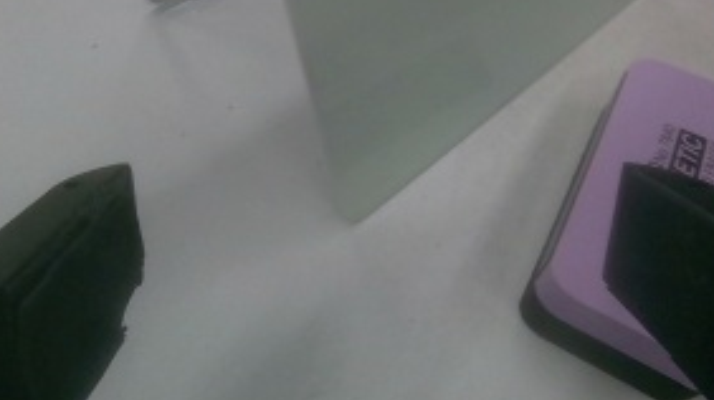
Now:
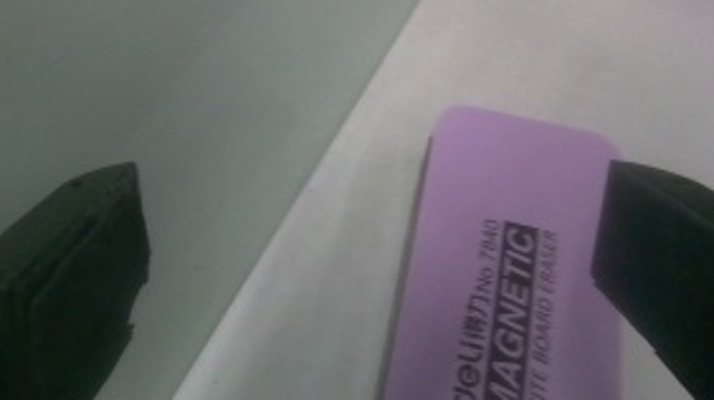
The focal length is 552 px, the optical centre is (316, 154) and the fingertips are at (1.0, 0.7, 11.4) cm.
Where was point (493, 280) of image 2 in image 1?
[668, 157]
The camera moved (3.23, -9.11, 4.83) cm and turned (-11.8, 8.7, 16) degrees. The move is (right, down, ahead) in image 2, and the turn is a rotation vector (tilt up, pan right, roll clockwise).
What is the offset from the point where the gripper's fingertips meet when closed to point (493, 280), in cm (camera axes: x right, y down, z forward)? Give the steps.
In image 1: (668, 157)
Lens distortion: small
Without the rotation = (668, 157) rotated by (11.8, -8.7, -16) degrees = (543, -35)
Parallax in y = -35 - 280 = -315 px
Pixels from centre = -35 - 154 = -189 px
Depth = (focal length * move down - pixels from centre * move ahead) / parallax = (552 * (-9.11) - (-189) * 4.83) / (-315) = (-5028.72 - (-912.87)) / (-315) = -4115.85 / (-315) = 13.1 cm
Right of the camera = (x - centre x) * depth / focal length = (493 - 316) * 13.1 / 552 = 4.2 cm
Down from the camera = (y - centre y) * depth / focal length = (280 - 154) * 13.1 / 552 = 3.0 cm
Offset = (right, down, depth) - fingertips = (4.2, 3.0, 13.1) - (1.0, 0.7, 11.4) = (3.2, 2.3, 1.7) cm
Between the fingers? no
